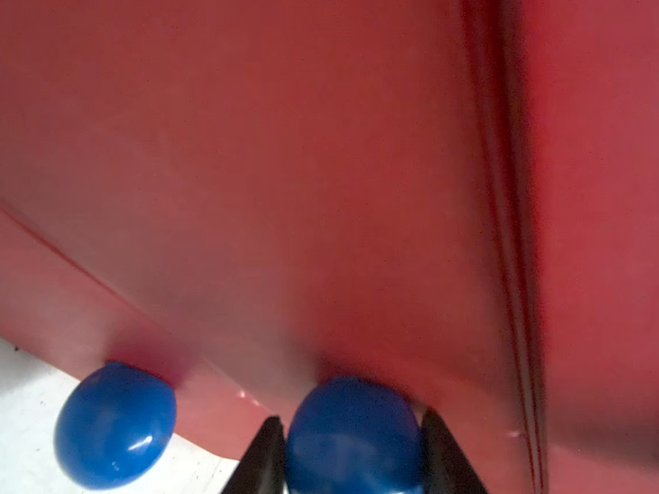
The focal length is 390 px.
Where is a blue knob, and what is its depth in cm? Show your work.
Pixel: (115, 424)
Opposite edges: (66, 401), (160, 455)
Apparent size = sqrt((160 - 66)^2 + (455 - 401)^2) = 108 px
Real size ≈ 2.9 cm
Depth = focal length * real size / apparent size = 390 * 2.9 / 108 = 10.5 cm
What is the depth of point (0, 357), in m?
0.12
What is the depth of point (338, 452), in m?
0.08
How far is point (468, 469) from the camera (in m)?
0.08
